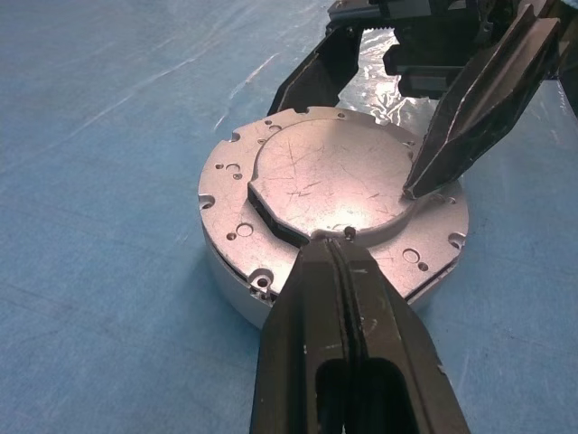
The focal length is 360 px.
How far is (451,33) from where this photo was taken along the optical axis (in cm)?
14.1

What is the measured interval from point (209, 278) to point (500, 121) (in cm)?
11.7

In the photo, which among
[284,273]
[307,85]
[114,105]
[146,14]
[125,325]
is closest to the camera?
[284,273]

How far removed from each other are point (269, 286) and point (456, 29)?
12.4 cm

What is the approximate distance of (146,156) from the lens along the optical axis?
0.19 metres

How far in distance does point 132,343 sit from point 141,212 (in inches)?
2.55

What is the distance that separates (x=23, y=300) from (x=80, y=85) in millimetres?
178

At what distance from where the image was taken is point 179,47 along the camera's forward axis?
298 mm

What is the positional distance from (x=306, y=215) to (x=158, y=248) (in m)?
0.08

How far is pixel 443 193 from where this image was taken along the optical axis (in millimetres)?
125

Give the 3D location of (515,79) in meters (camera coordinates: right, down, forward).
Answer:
(0.066, -0.042, 0.103)

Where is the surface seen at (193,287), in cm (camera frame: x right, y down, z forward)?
(-3.8, 2.7, 13.9)

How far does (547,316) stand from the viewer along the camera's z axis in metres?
0.14

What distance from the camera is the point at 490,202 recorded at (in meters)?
0.18

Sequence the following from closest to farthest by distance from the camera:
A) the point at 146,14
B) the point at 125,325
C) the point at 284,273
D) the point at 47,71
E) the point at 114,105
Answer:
the point at 284,273
the point at 125,325
the point at 114,105
the point at 47,71
the point at 146,14

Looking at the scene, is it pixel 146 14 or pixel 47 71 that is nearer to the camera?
pixel 47 71

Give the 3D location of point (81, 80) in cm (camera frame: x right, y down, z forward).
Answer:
(-15.3, -10.3, 25.4)

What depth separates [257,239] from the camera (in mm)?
110

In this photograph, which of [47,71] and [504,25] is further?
[47,71]

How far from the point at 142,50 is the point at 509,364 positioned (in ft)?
1.07

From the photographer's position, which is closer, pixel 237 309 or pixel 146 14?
pixel 237 309

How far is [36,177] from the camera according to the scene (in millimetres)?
180

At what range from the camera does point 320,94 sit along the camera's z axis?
0.16 m
